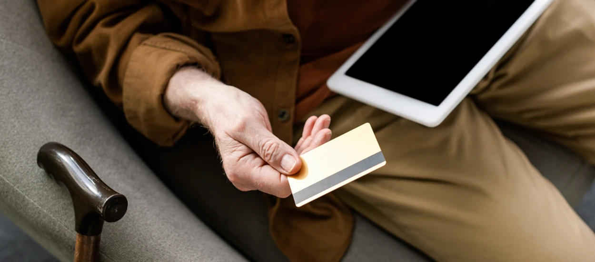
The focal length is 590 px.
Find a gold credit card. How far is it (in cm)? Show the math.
Location: (336, 165)
Endpoints: (292, 192), (375, 140)
Span in the image = √((375 − 292)² + (192 − 140)²) = 98 px
Real span ≈ 8.4 cm
Distance from the camera = focal length × real span / span in the image = 590 × 8.4 / 98 = 50.6 cm
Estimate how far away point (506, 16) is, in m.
0.702
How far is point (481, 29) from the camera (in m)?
0.700
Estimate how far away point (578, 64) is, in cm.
72.0
